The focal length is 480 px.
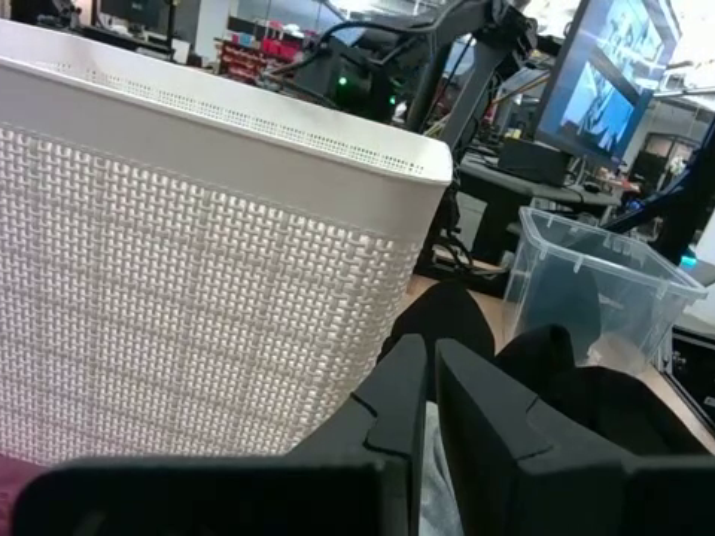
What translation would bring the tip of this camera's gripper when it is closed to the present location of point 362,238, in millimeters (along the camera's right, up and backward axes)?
(-15, 31, -67)

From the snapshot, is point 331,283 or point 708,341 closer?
point 331,283

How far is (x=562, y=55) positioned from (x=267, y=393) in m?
1.019

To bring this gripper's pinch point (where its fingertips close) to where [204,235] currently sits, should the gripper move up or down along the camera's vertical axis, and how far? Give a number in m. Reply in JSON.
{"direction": "up", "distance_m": 0.032}

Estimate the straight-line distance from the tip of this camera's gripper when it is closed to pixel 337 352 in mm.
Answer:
94

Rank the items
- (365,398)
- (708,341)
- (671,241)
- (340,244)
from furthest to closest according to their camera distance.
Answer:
(708,341) > (671,241) > (340,244) > (365,398)

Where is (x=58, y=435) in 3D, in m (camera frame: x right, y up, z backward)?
(-0.147, -0.083, -0.245)

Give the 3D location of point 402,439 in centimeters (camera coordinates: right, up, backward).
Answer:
(0.6, -2.2, -6.2)

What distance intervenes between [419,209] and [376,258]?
0.079ft

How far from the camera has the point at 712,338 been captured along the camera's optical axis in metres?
0.995

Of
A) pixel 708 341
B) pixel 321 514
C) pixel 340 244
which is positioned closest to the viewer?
pixel 321 514

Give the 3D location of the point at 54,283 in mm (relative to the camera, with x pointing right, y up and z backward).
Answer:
(-127, -7, -209)

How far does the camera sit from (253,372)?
21.0cm

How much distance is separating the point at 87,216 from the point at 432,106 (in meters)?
0.567

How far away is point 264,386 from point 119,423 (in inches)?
3.14

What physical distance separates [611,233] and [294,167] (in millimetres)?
655

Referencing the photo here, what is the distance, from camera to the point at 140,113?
0.173 metres

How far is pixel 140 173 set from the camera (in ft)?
0.597

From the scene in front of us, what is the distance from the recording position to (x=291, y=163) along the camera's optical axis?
0.556 feet

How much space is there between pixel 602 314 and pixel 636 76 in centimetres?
101.9

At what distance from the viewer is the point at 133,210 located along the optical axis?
18.9 centimetres

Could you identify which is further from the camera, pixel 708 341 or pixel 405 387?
pixel 708 341

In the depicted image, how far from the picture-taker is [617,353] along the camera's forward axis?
1.849ft

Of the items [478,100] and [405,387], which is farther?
[478,100]

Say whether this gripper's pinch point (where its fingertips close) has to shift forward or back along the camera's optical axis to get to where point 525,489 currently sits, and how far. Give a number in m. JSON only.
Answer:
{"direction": "back", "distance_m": 0.053}

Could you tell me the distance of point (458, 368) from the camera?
0.088 meters

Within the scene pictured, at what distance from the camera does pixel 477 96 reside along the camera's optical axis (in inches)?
25.94
